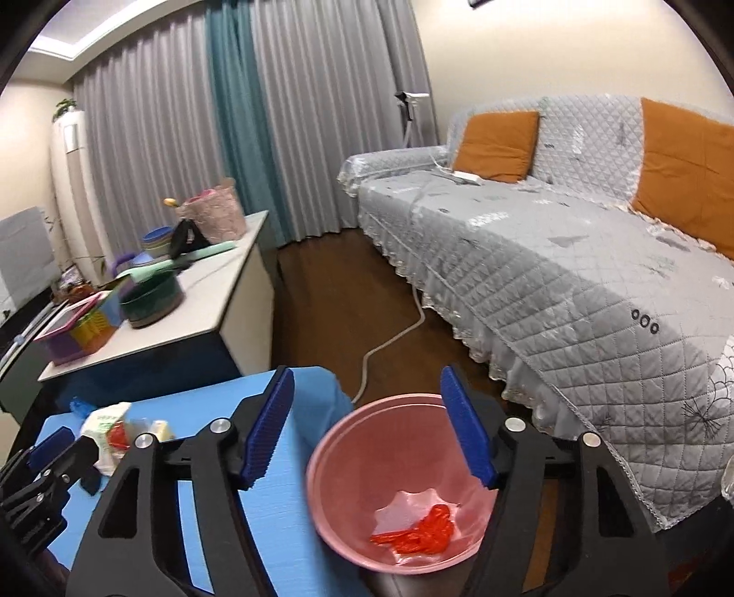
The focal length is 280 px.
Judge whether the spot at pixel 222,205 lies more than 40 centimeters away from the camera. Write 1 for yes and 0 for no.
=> 1
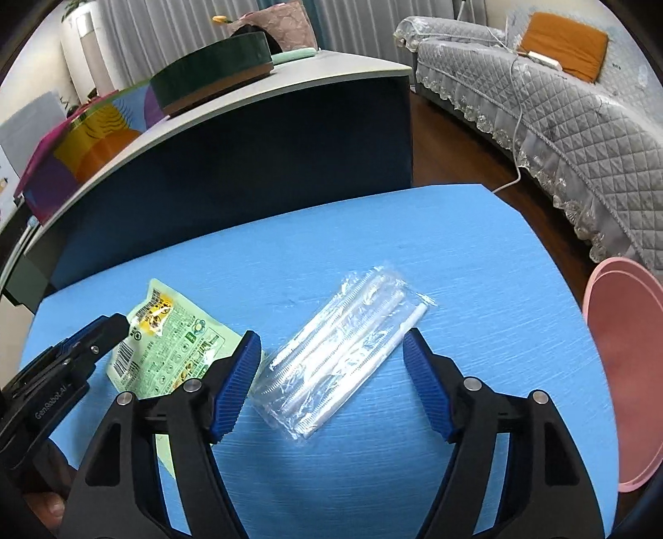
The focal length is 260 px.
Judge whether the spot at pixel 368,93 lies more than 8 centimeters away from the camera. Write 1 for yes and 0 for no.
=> 1
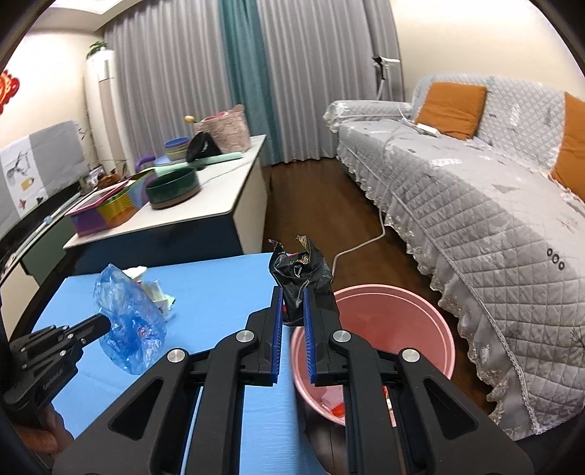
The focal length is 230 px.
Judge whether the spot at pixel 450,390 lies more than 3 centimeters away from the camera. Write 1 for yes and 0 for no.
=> 1
